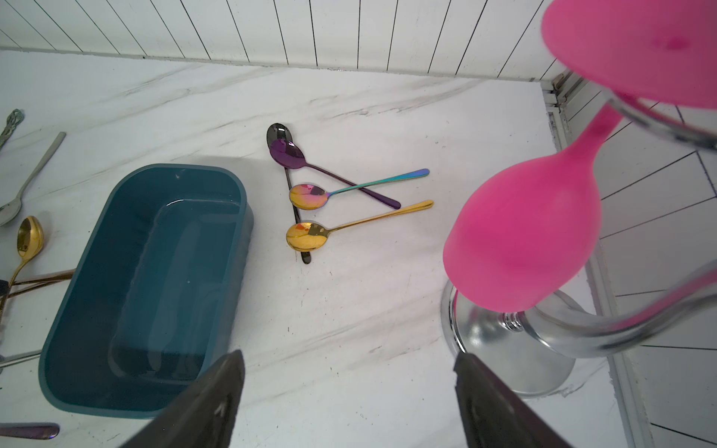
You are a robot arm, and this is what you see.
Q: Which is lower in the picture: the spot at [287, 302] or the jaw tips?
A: The jaw tips.
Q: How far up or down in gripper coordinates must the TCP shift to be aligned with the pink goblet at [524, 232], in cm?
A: 2.1 cm up.
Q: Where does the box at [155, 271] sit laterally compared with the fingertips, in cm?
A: 25.3 cm left.
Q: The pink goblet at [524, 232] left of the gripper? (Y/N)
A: N.
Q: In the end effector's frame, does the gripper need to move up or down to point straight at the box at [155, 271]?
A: Down.
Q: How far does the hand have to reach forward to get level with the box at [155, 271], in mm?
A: 201 mm.
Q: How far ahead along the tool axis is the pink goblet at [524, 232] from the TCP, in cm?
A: 6.3 cm.
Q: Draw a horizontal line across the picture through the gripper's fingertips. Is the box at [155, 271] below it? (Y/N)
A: N.
